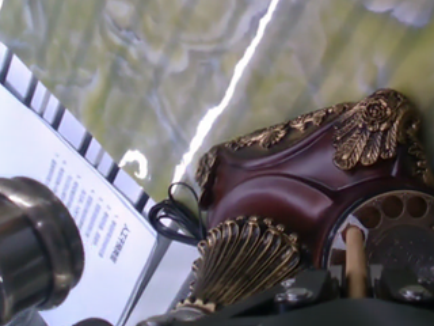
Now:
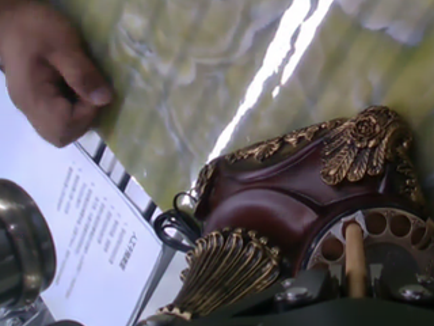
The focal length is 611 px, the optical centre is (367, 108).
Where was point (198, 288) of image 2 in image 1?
[218, 278]
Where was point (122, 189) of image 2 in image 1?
[111, 181]
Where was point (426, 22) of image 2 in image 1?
[433, 3]
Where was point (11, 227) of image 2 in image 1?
[38, 225]
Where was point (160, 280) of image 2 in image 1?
[154, 272]
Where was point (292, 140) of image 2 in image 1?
[299, 126]
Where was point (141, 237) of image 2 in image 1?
[133, 228]
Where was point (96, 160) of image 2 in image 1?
[82, 153]
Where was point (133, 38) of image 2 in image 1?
[119, 26]
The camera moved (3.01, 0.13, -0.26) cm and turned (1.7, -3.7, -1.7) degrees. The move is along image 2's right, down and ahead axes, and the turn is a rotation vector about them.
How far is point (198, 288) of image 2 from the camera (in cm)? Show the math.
Same point in image 1: (218, 278)
Lens distortion: small
Without the rotation = (218, 278) rotated by (-1.7, 3.7, 1.7) degrees = (253, 291)
Shift in x = 253 − 198 = 55 px
Pixels from centre = 253 − 367 = -114 px
Depth = (focal length × move right − pixels from centre × move ahead) ÷ shift = (611 × 3.01 − (-114) × (-0.26)) ÷ 55 = (1839.11 − 29.64) ÷ 55 = 1809.47 ÷ 55 = 32.9 cm
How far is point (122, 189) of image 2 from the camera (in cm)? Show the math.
Same point in image 1: (111, 181)
Lens distortion: small
Without the rotation = (111, 181) rotated by (-1.7, 3.7, 1.7) degrees = (153, 191)
Shift in x = 153 − 122 = 31 px
Pixels from centre = 153 − 367 = -214 px
Depth = (focal length × move right − pixels from centre × move ahead) ÷ shift = (611 × 3.01 − (-214) × (-0.26)) ÷ 31 = (1839.11 − 55.64) ÷ 31 = 1783.47 ÷ 31 = 57.5 cm
